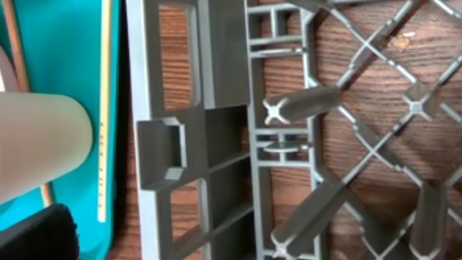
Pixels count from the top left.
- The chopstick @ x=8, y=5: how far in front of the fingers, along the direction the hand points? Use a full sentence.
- Along where the gripper points, the separation between its tips and the chopstick @ x=8, y=5 is 25.7 cm.
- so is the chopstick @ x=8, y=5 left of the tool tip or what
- Yep
